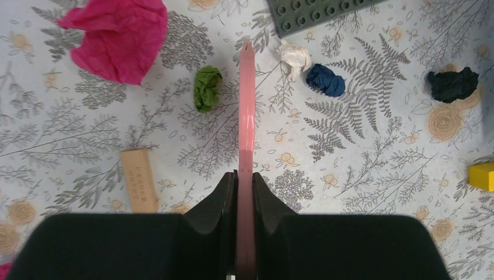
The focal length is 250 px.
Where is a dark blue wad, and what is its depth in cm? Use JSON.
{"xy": [326, 79], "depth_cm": 25.0}
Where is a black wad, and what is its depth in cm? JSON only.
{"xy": [454, 84], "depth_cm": 27.2}
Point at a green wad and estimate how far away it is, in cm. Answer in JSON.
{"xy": [207, 87], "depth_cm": 25.0}
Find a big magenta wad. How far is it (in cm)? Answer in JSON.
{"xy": [116, 38], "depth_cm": 24.0}
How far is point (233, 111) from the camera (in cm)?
27.8
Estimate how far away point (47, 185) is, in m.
0.278
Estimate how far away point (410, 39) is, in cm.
27.8
